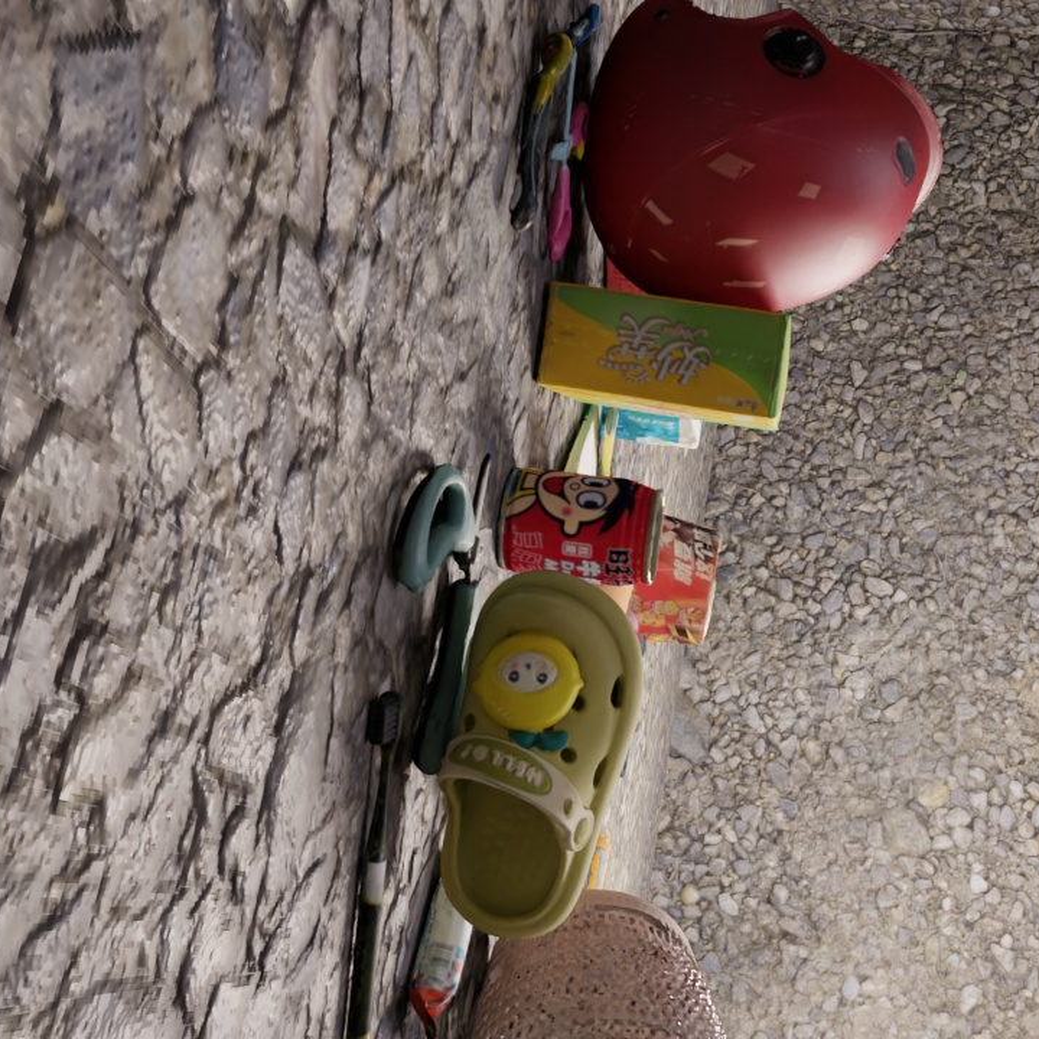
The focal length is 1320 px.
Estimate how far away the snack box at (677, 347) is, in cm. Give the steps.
Opposite edges: (541, 337), (787, 374)
Actual span parallel to the image plane ~ 17.4 cm
Apparent span = sqrt((787 - 541)**2 + (374 - 337)**2) = 249 px
Distance from the camera = focal length * actual span / apparent span = 1320 * 17.4 / 249 = 92.2 cm
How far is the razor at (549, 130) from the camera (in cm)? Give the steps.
Opposite edges: (569, 22), (526, 229)
Actual span parallel to the image plane ~ 11.4 cm
Apparent span = sqrt((569 - 526)**2 + (229 - 22)**2) = 211 px
Distance from the camera = focal length * actual span / apparent span = 1320 * 11.4 / 211 = 71.3 cm
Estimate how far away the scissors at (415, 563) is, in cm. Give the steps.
Opposite edges: (448, 465), (417, 770)
Actual span parallel to the image plane ~ 15.2 cm
Apparent span = sqrt((448 - 417)**2 + (770 - 465)**2) = 307 px
Distance from the camera = focal length * actual span / apparent span = 1320 * 15.2 / 307 = 65.4 cm
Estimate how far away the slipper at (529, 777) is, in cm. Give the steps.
Opposite edges: (582, 579), (491, 936)
Actual span parallel to the image plane ~ 18.1 cm
Apparent span = sqrt((582 - 491)**2 + (936 - 579)**2) = 368 px
Distance from the camera = focal length * actual span / apparent span = 1320 * 18.1 / 368 = 64.9 cm
